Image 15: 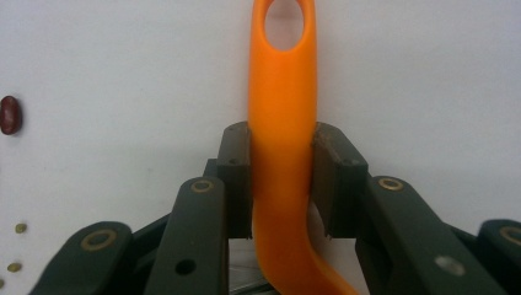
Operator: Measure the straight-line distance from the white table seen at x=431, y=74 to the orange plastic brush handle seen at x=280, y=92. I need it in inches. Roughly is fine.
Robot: I'd say 3 inches.
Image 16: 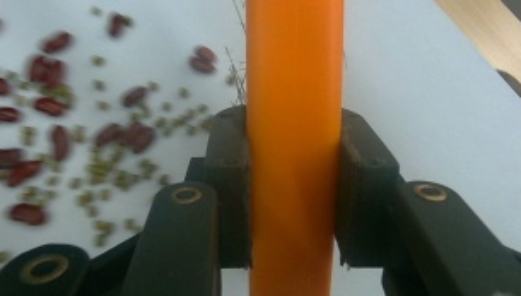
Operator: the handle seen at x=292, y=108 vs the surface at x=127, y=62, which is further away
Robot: The surface at x=127, y=62, I'd say.
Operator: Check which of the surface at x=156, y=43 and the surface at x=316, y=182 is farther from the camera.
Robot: The surface at x=156, y=43 is further away.
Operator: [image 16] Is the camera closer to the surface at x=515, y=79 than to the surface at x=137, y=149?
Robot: no
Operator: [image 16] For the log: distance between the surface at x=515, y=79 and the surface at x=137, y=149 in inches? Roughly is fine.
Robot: Roughly 12 inches in a straight line.
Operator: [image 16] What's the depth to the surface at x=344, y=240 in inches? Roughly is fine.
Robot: I'd say 3 inches.
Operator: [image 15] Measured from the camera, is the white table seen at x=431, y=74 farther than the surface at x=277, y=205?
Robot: yes
